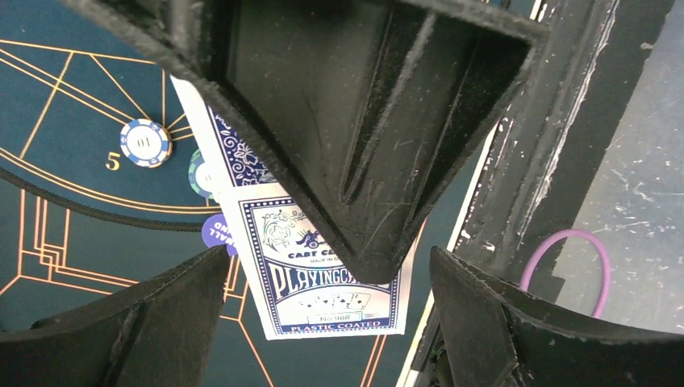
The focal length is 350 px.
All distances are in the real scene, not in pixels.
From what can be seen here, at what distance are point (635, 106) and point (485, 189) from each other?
0.160 m

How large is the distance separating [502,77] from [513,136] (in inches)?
11.74

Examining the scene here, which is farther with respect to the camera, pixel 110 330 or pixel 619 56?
pixel 619 56

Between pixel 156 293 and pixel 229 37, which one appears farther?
pixel 156 293

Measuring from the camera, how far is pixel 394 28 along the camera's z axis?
0.217ft

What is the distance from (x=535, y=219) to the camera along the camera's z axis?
1.153 ft

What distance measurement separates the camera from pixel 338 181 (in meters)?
0.085

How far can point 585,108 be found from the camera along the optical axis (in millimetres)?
326

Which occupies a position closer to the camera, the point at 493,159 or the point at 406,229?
the point at 406,229

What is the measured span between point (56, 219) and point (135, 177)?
0.091 metres

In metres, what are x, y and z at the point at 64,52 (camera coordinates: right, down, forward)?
(-0.239, -0.121, 0.289)

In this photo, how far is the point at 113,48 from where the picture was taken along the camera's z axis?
11.43 inches

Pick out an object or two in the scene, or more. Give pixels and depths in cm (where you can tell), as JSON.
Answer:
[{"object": "purple round marker", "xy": [217, 230], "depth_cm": 33.0}, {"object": "green chip", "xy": [202, 172]}, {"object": "blue-white chip", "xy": [146, 143], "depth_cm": 29.4}]

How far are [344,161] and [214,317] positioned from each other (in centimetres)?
8.8

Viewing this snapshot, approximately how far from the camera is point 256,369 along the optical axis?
1.252ft

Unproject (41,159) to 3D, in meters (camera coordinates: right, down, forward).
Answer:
(-0.276, -0.034, 0.309)

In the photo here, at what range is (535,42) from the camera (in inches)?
2.41

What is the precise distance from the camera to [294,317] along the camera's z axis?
13.9 cm
